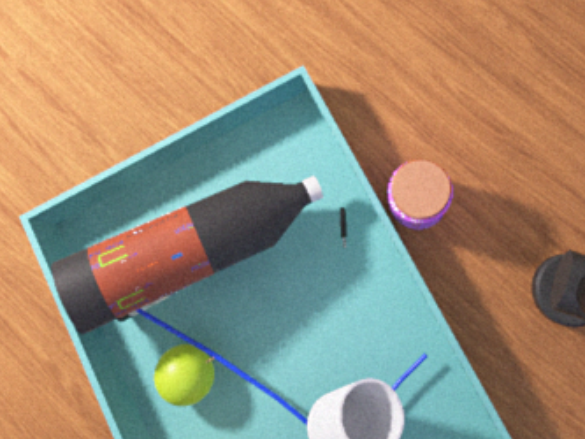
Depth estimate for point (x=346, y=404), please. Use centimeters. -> 83.2
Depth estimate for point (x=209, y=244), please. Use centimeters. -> 78.0
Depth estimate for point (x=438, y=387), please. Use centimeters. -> 85.0
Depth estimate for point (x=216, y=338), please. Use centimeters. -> 90.0
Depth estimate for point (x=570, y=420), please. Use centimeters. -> 82.4
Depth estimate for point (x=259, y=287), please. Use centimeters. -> 89.7
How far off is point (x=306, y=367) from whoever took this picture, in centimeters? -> 87.8
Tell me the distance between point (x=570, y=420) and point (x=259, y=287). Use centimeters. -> 42.5
